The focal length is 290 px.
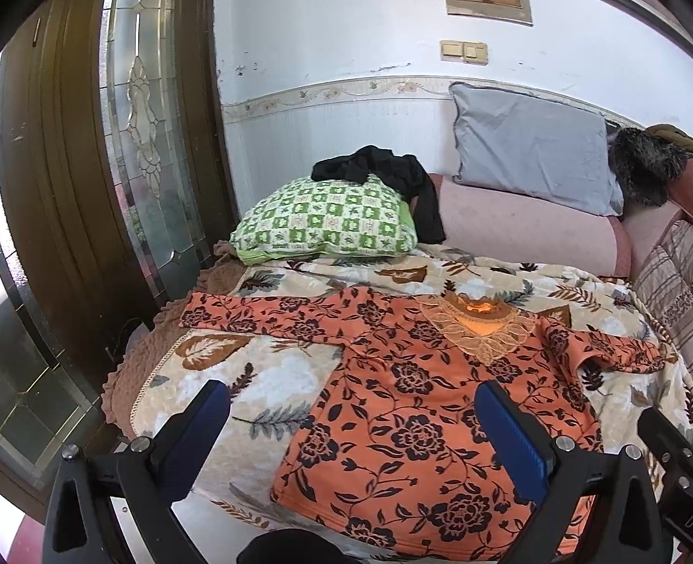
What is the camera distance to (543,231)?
0.706 metres

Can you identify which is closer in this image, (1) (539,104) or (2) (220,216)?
(1) (539,104)

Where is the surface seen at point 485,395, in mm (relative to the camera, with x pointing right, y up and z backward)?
(54, -43, -95)

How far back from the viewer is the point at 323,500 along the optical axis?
0.965 ft

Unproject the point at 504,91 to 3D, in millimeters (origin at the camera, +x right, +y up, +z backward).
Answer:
(520, 650, -699)

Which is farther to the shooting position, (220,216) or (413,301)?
(220,216)

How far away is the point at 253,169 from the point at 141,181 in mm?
576

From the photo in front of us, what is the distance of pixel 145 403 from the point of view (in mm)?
419

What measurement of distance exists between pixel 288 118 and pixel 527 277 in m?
1.096

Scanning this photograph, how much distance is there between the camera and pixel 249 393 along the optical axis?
43.9 cm

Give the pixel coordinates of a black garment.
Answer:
[388,174]

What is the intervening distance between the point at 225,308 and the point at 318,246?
292 millimetres

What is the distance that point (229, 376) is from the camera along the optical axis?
47.2 centimetres

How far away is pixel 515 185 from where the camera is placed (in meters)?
0.773

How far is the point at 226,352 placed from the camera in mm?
519

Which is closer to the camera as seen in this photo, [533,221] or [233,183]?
[533,221]

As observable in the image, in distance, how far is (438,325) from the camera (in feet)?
1.839

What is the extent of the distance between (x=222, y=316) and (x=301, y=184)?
461 mm
